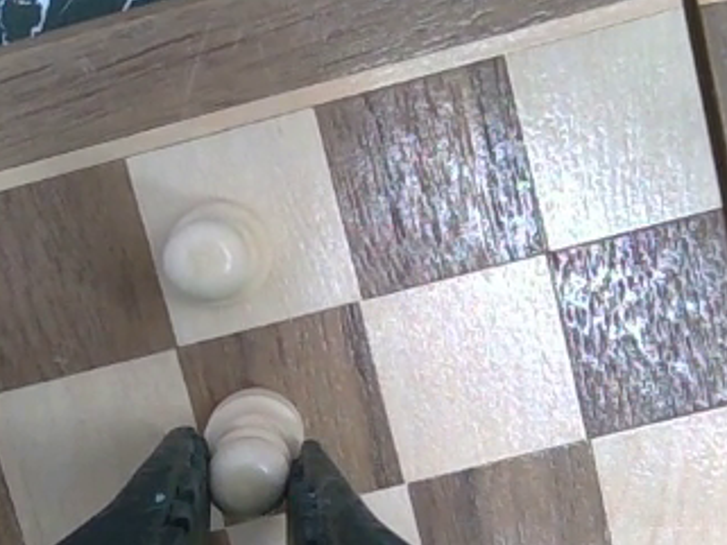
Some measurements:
From where the picture was taken, pixel <549, 261> is about 156 mm away.
Between pixel <324, 279> and pixel <458, 170>, the distance is 26 mm.
The camera sees pixel <324, 279> at a depth of 153 mm.
